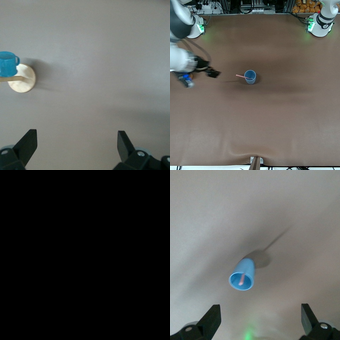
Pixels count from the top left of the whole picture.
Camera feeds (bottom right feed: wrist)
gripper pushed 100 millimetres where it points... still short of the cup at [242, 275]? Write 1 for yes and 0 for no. 1
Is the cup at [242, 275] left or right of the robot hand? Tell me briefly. To grasp the cup at [242, 275], the jaws have to slide left.
